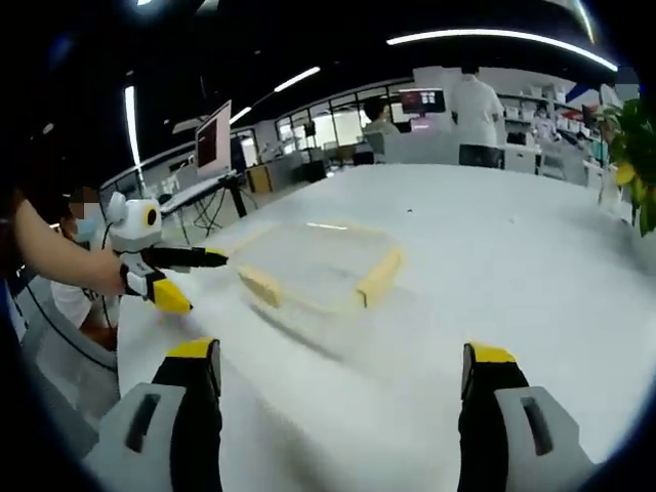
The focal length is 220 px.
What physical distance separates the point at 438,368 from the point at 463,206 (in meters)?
0.373

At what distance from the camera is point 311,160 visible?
4993 millimetres

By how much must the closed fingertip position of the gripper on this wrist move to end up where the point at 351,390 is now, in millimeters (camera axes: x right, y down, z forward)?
(1, 55, 18)

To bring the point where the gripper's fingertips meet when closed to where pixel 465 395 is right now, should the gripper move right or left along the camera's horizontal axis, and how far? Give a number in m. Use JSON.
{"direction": "right", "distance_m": 0.044}

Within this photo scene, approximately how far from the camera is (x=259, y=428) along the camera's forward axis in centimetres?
12.0

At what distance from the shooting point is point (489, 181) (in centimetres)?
53.0

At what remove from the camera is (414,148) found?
1.193m

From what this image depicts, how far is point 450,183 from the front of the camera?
22.07 inches

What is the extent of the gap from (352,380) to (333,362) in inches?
1.02

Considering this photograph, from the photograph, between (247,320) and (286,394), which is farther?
(247,320)

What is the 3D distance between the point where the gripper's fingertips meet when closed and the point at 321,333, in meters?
0.086

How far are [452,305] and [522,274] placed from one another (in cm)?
11.7

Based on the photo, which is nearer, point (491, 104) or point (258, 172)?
point (491, 104)

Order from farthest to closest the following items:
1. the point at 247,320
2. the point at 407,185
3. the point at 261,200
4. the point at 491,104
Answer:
1. the point at 261,200
2. the point at 491,104
3. the point at 407,185
4. the point at 247,320

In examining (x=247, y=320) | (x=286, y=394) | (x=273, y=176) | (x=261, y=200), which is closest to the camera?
(x=286, y=394)

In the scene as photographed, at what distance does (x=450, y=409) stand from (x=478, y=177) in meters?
0.710

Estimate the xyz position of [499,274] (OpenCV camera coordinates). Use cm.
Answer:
(20.2, 3.0, 21.1)

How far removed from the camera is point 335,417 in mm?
126

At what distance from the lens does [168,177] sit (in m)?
3.754

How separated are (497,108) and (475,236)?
8.010 feet

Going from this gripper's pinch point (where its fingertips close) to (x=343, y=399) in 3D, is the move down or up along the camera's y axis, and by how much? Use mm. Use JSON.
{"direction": "down", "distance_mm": 60}

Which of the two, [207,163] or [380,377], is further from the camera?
[207,163]

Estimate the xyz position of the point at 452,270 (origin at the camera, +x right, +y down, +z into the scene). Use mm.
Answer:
(145, 25, 243)

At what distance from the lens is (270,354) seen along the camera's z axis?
7.50 inches

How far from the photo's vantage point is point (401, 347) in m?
0.171

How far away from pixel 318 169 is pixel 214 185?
182.06 inches

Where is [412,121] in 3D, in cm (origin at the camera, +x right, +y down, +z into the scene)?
(119.1, -199.3, 279.8)
